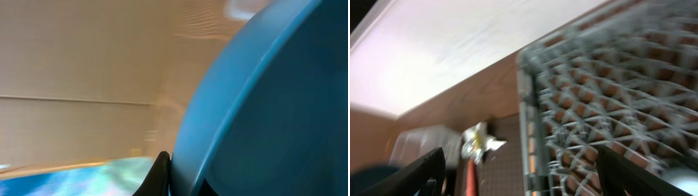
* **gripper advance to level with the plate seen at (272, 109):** 1.4 inches.
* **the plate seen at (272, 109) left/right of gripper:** Right.
